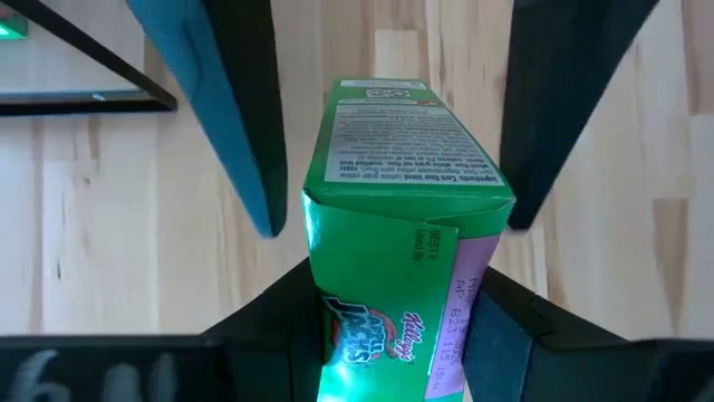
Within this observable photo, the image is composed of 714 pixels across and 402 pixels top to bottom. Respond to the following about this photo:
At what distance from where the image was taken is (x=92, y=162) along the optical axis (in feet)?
0.928

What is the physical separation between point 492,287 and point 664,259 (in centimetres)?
31.1

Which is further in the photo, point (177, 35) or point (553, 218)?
point (553, 218)

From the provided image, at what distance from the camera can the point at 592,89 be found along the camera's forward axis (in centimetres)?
6.3

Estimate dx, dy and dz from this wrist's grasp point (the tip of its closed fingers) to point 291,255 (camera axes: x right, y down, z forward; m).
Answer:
(-0.063, 0.021, 0.175)

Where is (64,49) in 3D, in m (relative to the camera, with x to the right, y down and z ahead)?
(-0.199, -0.104, 0.241)

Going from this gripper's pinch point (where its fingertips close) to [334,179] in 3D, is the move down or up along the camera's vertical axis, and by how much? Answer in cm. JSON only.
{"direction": "up", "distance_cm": 2.4}

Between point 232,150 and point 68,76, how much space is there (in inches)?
9.73

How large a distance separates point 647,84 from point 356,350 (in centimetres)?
35.3

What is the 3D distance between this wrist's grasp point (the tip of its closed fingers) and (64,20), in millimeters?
193

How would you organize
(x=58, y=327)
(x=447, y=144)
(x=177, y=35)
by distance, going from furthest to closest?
(x=58, y=327), (x=447, y=144), (x=177, y=35)

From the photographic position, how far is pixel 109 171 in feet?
0.929

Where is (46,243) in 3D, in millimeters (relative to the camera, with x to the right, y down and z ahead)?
(-244, 31, 279)

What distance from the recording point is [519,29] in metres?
0.074

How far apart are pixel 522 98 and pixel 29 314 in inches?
14.49

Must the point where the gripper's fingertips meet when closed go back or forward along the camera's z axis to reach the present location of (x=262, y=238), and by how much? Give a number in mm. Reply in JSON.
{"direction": "forward", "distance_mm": 175}

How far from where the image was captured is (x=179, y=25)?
64 millimetres

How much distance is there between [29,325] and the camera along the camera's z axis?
27.6 cm

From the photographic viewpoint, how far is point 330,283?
7.6 centimetres

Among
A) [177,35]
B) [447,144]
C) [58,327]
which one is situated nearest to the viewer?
[177,35]

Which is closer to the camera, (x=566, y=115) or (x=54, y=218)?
(x=566, y=115)

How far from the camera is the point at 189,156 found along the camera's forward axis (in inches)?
11.25

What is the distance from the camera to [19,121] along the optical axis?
0.282 m

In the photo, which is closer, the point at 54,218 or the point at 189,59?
the point at 189,59

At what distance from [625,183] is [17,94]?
457 mm

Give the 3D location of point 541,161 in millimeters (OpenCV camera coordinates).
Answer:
(36, -8, 70)

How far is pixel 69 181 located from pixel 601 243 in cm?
43.0
